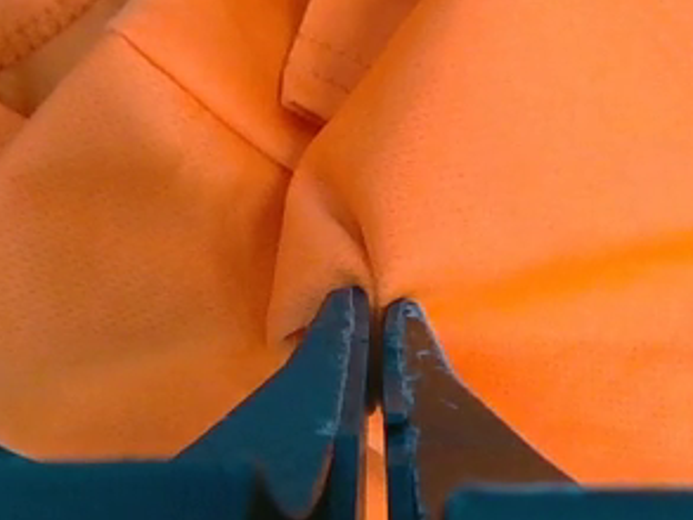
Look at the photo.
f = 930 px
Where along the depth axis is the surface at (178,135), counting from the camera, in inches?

Roughly 6.2 in

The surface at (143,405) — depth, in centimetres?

Roughly 16.6 cm

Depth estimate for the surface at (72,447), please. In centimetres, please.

Roughly 16.8 cm

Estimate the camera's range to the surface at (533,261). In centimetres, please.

Roughly 15.1 cm

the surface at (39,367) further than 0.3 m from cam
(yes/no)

No

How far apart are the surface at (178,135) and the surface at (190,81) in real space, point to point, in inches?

Roughly 0.4 in

